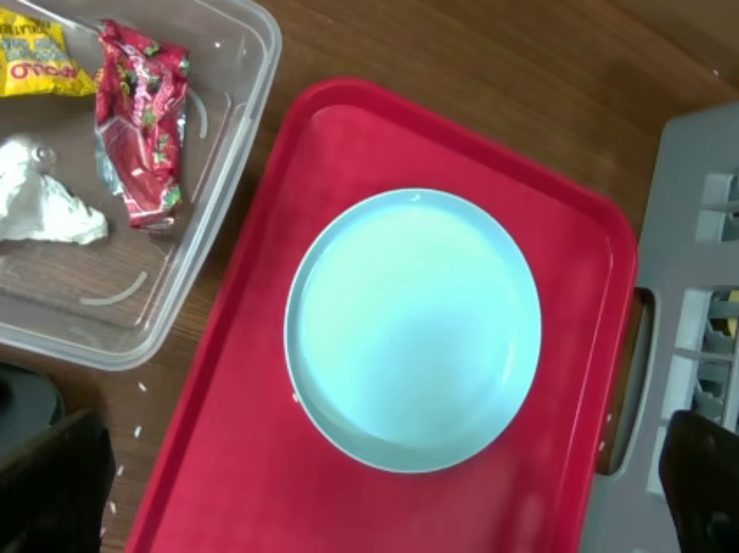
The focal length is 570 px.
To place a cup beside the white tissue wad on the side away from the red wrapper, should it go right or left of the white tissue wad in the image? left
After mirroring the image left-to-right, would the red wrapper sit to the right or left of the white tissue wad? left
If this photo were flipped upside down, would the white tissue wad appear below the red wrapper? no
